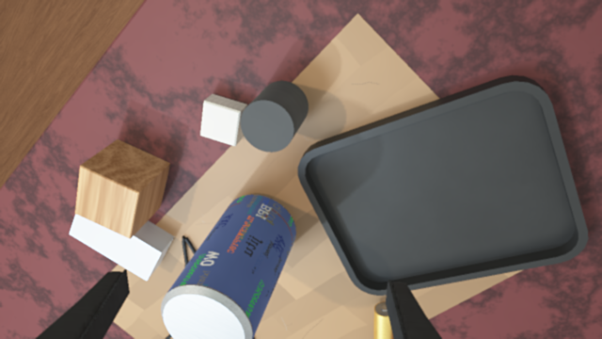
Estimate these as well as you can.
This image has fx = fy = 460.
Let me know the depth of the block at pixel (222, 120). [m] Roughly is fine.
Around 0.35 m.
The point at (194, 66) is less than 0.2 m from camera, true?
No.
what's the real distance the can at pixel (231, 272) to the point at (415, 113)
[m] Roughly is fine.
Around 0.16 m.
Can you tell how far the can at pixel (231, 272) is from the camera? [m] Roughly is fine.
Around 0.31 m.
